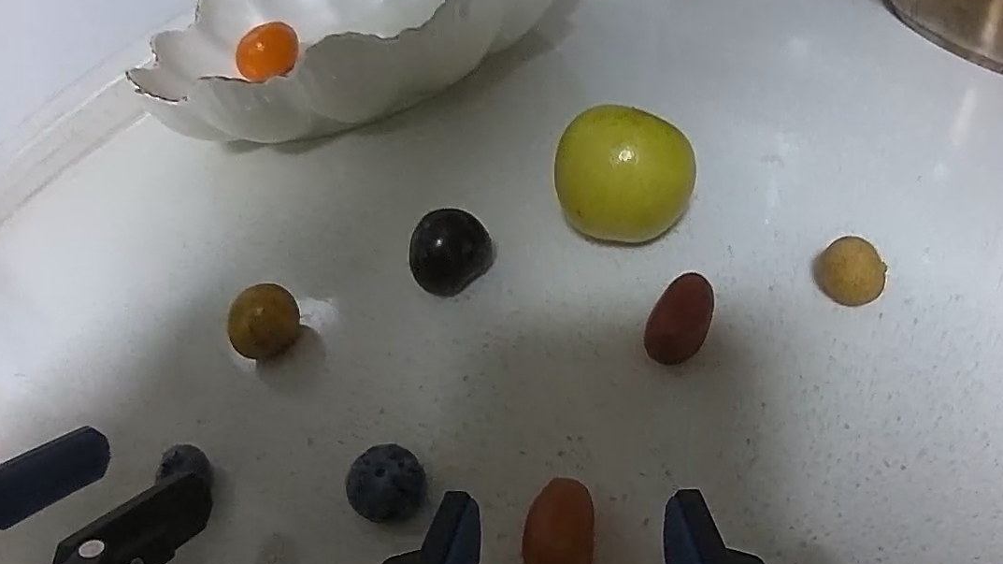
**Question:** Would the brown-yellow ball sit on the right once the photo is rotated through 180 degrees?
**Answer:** Yes

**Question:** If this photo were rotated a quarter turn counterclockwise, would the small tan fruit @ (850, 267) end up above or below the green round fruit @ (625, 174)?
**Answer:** Above

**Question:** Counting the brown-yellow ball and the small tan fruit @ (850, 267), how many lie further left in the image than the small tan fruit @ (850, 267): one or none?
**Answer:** One

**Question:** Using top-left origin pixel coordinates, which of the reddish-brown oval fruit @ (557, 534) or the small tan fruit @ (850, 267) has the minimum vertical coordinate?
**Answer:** The small tan fruit

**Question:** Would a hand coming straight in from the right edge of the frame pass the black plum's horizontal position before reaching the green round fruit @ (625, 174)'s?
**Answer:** No

